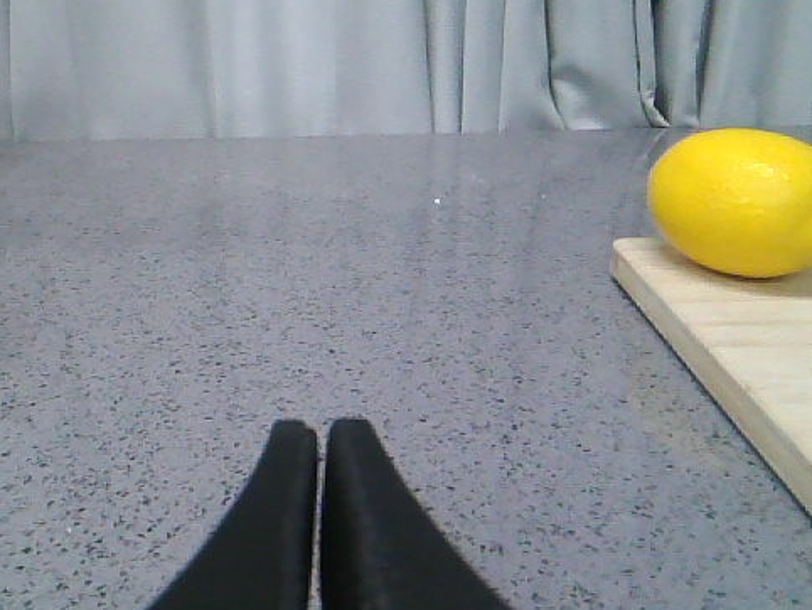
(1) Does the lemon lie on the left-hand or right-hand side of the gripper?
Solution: From what I can see, right.
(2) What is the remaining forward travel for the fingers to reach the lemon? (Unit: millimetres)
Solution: 228 millimetres ahead.
